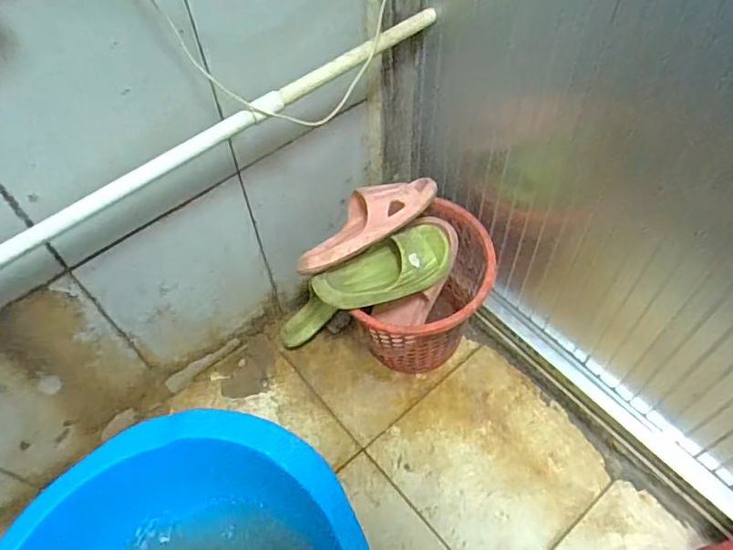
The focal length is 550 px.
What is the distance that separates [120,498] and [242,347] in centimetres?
51.6

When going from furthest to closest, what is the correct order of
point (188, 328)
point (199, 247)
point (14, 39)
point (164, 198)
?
1. point (188, 328)
2. point (199, 247)
3. point (164, 198)
4. point (14, 39)

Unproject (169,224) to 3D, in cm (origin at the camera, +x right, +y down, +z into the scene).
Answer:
(-26.9, -6.9, 75.6)

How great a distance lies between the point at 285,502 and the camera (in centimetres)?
55.3

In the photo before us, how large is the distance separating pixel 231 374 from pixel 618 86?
77.1 cm

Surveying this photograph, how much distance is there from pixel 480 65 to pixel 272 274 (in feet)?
1.599

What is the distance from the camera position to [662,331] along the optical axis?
0.748 meters

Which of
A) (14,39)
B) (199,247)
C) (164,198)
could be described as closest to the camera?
(14,39)

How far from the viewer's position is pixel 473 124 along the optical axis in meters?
0.787

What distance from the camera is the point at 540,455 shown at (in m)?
0.888

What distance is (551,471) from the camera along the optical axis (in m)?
0.874

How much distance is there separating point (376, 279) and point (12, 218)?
1.528 ft

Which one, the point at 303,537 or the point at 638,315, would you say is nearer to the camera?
the point at 303,537

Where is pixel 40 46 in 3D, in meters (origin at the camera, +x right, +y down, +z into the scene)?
(-0.304, -0.213, 0.517)

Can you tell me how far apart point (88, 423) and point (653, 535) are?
0.879m

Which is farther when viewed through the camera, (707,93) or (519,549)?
(519,549)

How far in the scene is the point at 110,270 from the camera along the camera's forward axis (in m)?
0.733

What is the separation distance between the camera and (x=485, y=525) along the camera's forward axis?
84.3cm

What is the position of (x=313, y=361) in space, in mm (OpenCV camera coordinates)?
(-98, 159, 1015)

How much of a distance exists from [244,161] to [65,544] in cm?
48.8

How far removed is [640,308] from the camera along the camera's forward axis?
2.487 feet

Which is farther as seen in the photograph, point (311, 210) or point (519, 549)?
point (311, 210)

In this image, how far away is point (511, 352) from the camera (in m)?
0.974
